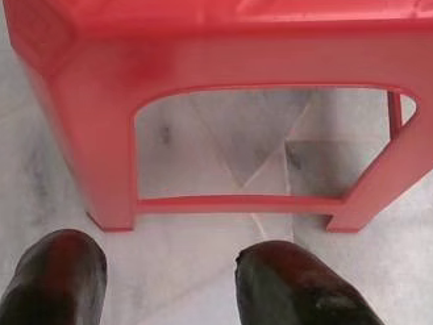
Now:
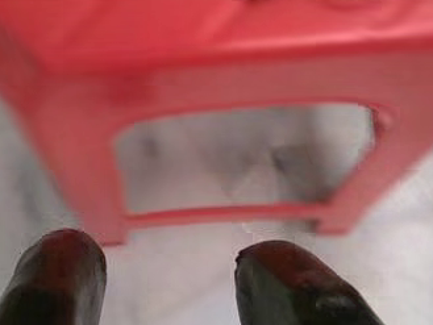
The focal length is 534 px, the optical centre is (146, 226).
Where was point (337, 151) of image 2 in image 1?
[353, 149]
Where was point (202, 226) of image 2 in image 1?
[211, 217]
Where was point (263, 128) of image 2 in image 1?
[279, 121]
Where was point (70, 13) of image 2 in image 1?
out of view
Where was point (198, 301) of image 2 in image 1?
[202, 292]
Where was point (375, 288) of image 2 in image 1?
[382, 289]
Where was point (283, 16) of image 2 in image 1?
out of view
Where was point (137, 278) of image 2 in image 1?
[143, 264]
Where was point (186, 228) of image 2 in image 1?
[195, 217]
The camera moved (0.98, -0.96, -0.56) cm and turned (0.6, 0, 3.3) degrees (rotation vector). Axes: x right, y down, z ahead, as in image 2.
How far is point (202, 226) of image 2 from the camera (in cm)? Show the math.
Match in image 1: (211, 217)
Lens distortion: small
Without the rotation = (211, 217) rotated by (-0.6, 0, -3.3) degrees = (211, 219)
Shift in x = 211 - 202 = 9 px, too small to triangulate
Depth ~ 64.9 cm
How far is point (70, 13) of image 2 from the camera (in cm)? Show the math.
Match in image 1: out of view, so can't triangulate
Depth ~ 22.2 cm
